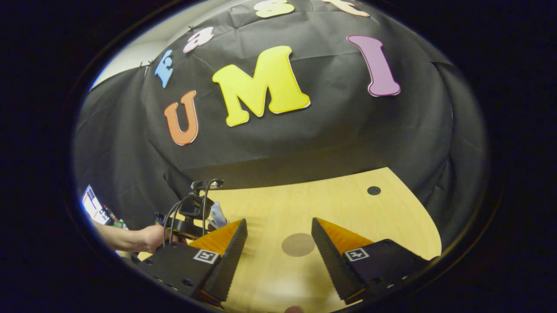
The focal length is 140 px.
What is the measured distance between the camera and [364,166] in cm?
50.6

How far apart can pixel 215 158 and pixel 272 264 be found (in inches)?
22.07

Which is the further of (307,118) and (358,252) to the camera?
(307,118)

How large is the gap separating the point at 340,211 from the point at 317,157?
0.24 m

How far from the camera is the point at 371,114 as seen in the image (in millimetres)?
391

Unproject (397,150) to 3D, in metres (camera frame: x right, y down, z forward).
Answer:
(0.491, -0.046, 0.424)

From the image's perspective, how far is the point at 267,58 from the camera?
392mm

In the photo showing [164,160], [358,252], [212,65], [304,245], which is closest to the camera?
[358,252]

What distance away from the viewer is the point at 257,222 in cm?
42.4

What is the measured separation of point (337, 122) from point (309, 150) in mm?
155

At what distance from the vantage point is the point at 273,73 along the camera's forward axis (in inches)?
16.46

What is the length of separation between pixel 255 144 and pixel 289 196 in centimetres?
27.1

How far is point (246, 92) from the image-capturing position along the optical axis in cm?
47.8

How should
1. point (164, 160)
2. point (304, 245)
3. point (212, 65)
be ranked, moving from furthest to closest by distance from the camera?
point (164, 160)
point (212, 65)
point (304, 245)

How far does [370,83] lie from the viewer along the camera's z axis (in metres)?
0.33

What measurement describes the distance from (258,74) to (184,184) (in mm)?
867

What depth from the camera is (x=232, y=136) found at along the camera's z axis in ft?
1.88

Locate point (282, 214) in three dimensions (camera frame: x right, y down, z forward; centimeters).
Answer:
(1.0, 20.7, 43.7)

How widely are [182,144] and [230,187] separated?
1.317 feet

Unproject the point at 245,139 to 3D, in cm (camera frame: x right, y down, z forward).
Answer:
(-13.9, -9.7, 56.1)

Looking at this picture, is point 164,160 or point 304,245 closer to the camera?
point 304,245

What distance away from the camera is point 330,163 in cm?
52.4

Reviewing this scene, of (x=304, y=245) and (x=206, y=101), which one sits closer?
(x=304, y=245)
